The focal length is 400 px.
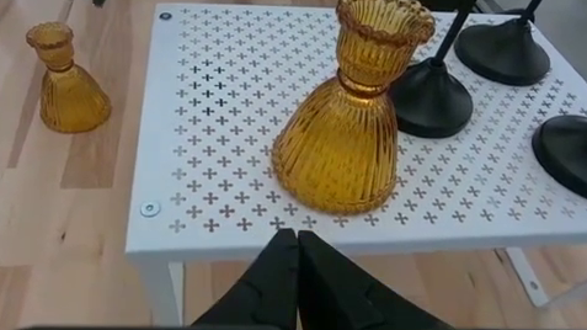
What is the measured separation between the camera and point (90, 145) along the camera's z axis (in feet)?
1.239

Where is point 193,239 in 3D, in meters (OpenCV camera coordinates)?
(-0.047, 0.035, 0.182)

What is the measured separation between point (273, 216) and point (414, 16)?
0.106m

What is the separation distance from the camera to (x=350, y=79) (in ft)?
0.569

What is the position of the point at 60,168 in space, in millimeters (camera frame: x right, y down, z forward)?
(-217, 3, 356)

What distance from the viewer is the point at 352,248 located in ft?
0.645

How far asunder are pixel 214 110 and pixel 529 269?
1.022 ft

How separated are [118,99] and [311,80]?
255mm

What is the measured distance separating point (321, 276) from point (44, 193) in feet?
1.125

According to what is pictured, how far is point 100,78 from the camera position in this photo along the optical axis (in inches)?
17.44

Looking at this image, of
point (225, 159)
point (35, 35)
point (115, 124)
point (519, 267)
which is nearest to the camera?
point (225, 159)

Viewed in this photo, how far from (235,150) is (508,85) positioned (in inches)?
8.26

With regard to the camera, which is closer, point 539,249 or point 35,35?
point 35,35

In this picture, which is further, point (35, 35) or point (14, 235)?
point (35, 35)

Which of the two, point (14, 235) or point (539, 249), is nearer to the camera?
point (14, 235)

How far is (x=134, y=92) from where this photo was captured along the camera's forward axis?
1.427ft

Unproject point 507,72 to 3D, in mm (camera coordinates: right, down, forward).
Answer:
(150, -65, 298)

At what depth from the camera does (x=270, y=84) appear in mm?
263

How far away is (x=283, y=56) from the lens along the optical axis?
0.933ft

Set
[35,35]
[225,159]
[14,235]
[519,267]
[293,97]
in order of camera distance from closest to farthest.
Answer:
[225,159] < [293,97] < [14,235] < [35,35] < [519,267]

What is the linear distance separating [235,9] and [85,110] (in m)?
0.186

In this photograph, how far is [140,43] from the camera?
0.494 meters

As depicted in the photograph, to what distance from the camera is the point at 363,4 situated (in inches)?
6.45
